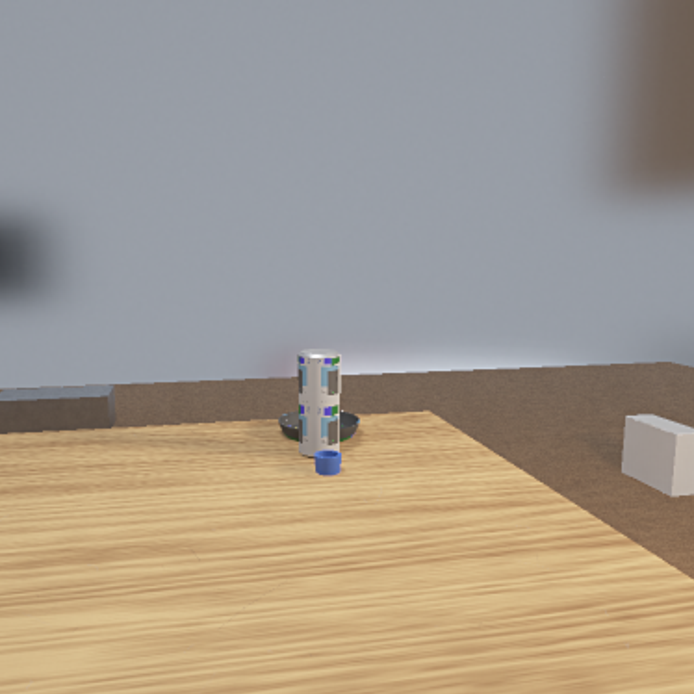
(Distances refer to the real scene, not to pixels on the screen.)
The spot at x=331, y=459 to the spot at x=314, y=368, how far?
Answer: approximately 11.4 centimetres
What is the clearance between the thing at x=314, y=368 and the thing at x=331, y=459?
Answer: approximately 2.6 centimetres
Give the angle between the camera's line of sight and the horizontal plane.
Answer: approximately 8°
